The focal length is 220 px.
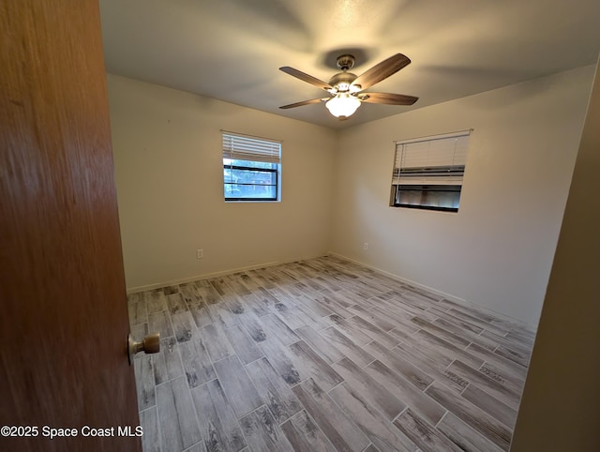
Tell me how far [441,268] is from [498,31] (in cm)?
236

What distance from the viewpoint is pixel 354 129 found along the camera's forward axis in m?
3.72

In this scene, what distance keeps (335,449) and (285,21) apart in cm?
258

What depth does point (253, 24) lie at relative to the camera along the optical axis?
59.5 inches

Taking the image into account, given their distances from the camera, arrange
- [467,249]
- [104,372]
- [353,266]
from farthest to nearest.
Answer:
[353,266] > [467,249] > [104,372]

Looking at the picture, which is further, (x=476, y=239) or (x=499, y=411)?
(x=476, y=239)

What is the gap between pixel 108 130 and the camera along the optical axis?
1.88 ft

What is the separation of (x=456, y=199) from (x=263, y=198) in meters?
2.66

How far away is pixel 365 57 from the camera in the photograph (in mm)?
1844

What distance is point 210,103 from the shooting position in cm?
279

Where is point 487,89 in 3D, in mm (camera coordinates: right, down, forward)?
(1979, -1436, 2283)

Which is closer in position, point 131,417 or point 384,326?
point 131,417

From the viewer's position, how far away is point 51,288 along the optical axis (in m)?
0.30

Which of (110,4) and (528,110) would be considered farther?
(528,110)

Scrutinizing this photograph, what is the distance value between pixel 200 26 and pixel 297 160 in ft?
7.39

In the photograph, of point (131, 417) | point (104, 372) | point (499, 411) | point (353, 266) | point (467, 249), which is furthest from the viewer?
point (353, 266)

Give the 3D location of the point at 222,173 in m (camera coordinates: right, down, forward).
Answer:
(-1.07, -0.74, 3.01)

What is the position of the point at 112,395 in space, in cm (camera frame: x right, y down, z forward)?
(-43, 39, 50)

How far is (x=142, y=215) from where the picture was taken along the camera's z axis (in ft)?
8.46

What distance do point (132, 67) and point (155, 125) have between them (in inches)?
21.5

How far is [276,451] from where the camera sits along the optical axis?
1103mm

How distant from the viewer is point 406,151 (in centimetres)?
310

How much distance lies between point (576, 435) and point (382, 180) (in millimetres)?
3168
